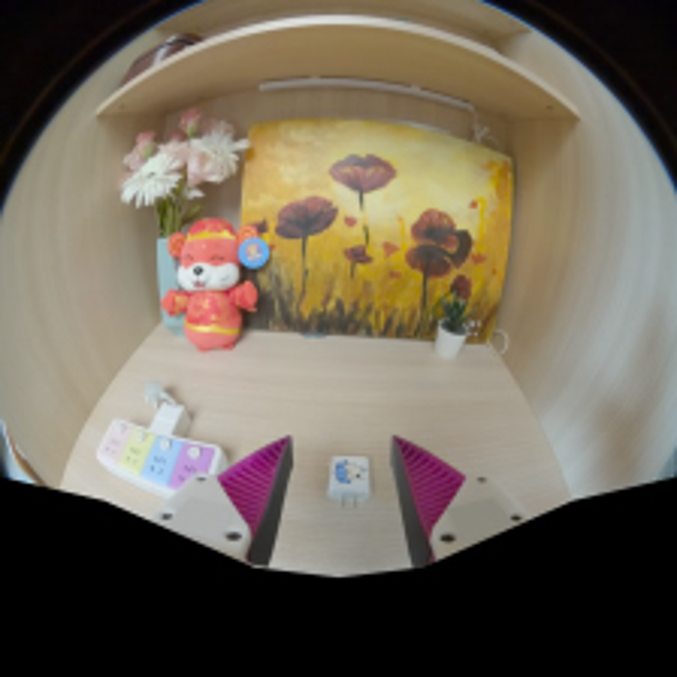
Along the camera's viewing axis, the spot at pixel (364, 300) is 20.2 in out.
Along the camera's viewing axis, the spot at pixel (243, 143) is 14.5 in out.
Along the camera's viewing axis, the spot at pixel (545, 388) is 13.7 in out.
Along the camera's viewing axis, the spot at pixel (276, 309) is 20.6 in out.
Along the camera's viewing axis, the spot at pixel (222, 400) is 15.1 in out.
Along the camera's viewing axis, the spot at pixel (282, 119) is 15.0 in out.
